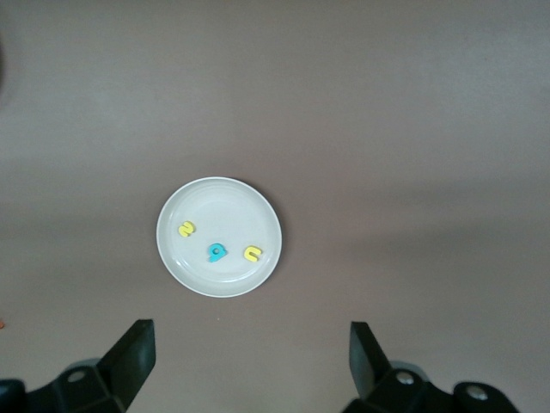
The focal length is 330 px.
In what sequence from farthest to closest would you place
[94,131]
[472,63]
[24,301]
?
[24,301] → [94,131] → [472,63]

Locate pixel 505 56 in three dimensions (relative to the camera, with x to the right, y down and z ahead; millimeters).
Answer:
(326, -216, 469)

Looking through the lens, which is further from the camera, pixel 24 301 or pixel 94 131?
pixel 24 301

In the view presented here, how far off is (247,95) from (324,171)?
0.531ft

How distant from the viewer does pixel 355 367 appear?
0.453ft

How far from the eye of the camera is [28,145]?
1.716 feet

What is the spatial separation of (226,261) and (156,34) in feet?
1.18

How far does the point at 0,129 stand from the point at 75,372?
0.58 m

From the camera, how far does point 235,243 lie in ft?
1.77

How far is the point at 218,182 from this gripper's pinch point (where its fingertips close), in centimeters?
36.8

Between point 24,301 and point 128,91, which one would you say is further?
point 24,301

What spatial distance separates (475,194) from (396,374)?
49.3 centimetres

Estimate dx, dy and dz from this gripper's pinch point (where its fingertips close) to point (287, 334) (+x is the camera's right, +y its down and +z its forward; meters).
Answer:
(0.029, 0.160, 0.414)

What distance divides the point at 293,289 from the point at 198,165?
25.6cm

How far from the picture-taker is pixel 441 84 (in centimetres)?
48.0

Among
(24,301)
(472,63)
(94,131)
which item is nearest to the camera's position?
(472,63)

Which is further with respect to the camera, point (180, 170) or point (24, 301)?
point (24, 301)

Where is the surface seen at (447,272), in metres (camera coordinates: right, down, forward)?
(0.278, 0.105, 0.540)

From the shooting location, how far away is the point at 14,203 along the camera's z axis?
54.5 centimetres

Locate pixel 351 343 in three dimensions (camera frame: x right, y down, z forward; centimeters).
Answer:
(3.2, 5.9, 14.4)

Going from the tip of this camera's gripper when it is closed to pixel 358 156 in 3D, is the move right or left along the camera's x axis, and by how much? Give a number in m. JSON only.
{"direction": "right", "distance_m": 0.135}

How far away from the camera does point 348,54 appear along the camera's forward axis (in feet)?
1.56

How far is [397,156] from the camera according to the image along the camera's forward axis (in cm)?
50.5

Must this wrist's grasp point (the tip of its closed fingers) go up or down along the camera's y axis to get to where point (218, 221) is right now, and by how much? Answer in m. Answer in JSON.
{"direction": "up", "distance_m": 0.038}

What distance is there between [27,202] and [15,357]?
0.30m

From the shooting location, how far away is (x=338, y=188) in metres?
0.52

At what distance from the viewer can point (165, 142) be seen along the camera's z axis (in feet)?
1.69
